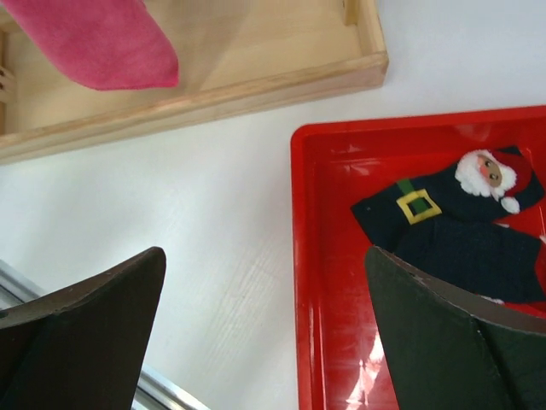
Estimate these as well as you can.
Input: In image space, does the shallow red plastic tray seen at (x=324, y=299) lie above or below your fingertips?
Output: In the picture, the shallow red plastic tray seen at (x=324, y=299) is below the fingertips.
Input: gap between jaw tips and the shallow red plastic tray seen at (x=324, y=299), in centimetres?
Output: 26.2 centimetres from the fingertips.
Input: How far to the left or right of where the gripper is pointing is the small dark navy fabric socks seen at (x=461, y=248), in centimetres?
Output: 20.0 centimetres to the right, more or less.
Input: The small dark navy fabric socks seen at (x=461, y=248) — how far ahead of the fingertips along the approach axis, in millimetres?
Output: Roughly 109 millimetres ahead of the tips.
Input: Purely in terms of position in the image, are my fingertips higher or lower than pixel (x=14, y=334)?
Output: In the image, the fingertips appear higher than pixel (x=14, y=334).
